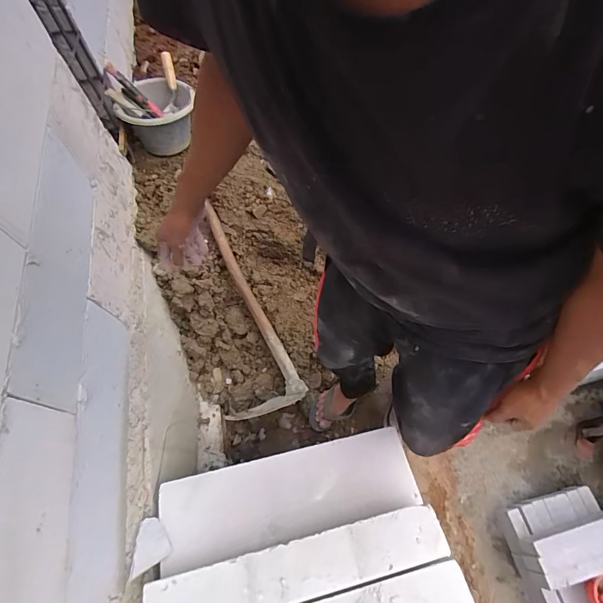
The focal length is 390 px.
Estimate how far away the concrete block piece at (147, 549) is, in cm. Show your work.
Edges: (147, 517), (134, 579)
True span ≈ 13.5 cm
Span in pixels = √((147 − 134)² + (579 − 517)²) = 63 px
Depth = focal length × true span ÷ span in pixels = 390 × 13.5 ÷ 63 = 83.6 cm
